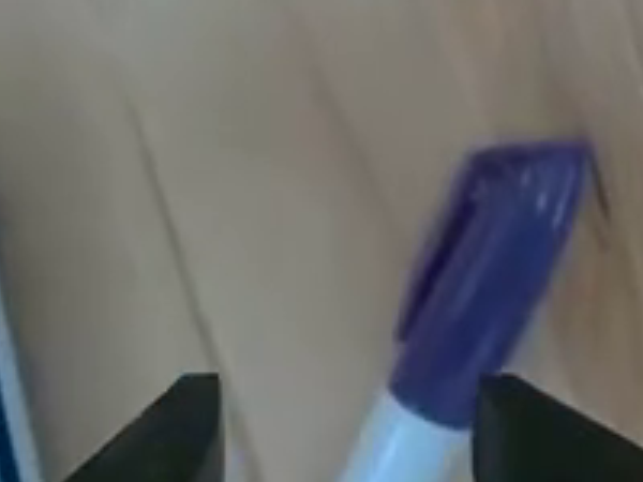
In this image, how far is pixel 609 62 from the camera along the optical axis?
0.13 m

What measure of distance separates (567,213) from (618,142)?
12 mm

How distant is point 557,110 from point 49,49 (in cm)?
6.5

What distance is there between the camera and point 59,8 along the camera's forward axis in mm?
133

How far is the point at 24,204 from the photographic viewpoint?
140mm

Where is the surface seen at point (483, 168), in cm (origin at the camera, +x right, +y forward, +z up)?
(1.9, 12.8, 0.9)

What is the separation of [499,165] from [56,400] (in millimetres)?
70

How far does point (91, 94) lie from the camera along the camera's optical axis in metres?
0.14

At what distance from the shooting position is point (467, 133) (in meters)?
0.13

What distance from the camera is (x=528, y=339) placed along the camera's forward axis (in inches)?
5.38

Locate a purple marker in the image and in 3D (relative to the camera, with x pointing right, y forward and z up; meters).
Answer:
[413,409], at (0.011, 0.130, -0.021)

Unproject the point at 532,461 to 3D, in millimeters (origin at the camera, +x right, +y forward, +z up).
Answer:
(17, 87, -18)

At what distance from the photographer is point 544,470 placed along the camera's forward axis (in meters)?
0.09

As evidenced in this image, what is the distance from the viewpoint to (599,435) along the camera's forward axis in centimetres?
9.0
